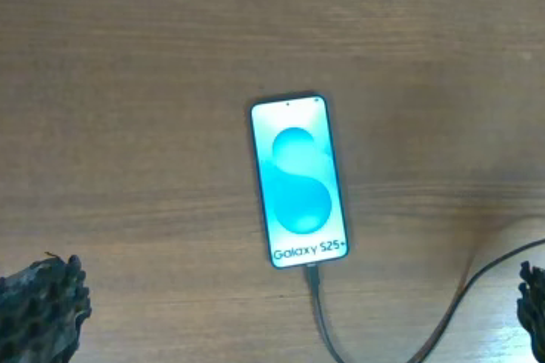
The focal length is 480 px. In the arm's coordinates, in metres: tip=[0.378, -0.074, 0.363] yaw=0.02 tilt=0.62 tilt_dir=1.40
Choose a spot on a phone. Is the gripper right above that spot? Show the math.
Phone: at (301, 197)
Going straight down, the gripper lands at: (259, 211)
Error right in the picture: about 0.038 m
Error up in the picture: about 0.013 m
Picture right, in the arm's axes = (cos(yaw), sin(yaw)) = (cos(0.02), sin(0.02)) = (1.000, 0.020)
Picture up, in the arm's axes = (-sin(yaw), cos(yaw)) = (-0.020, 1.000)
Move = error right * picture right + error up * picture up = 0.038 * (1.000, 0.020) + 0.013 * (-0.020, 1.000) = (0.038, 0.014) m
New position = tip + move = (0.378, -0.074) + (0.038, 0.014) = (0.416, -0.060) m
Length of the move = sqrt(0.038^2 + 0.014^2) = 0.040 m
Lined up (within 0.02 m)? 0.040 >= 0.02, so no
